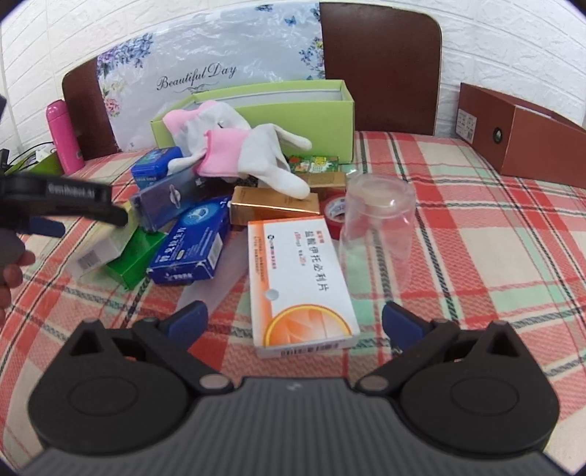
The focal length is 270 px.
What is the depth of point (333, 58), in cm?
38.4
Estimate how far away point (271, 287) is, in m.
0.180
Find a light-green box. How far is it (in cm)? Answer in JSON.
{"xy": [316, 110], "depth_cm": 29.8}
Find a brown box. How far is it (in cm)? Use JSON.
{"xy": [251, 204], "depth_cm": 23.6}
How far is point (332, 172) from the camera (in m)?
0.283
